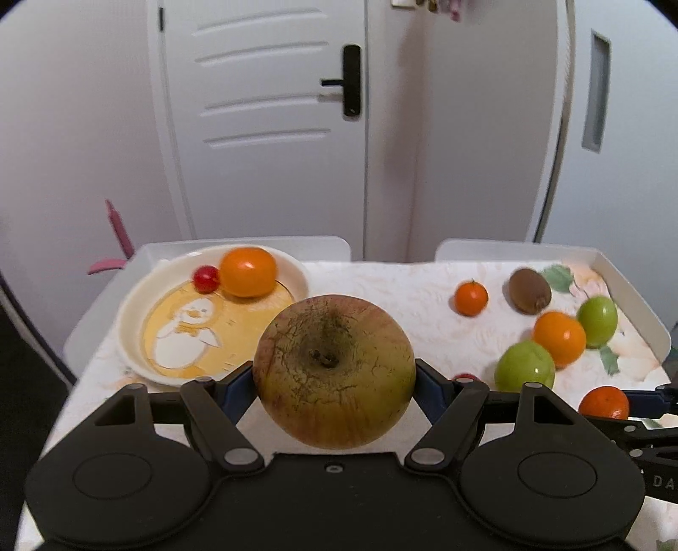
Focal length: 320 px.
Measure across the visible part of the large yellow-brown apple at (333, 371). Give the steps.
Physical size ≈ 6.6 cm
Edges: (253, 359), (414, 385)
Apparent size = √((414 − 253)² + (385 − 359)²) = 163 px
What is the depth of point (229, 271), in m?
0.29
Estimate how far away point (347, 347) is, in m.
0.12
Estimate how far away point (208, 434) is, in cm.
6.8
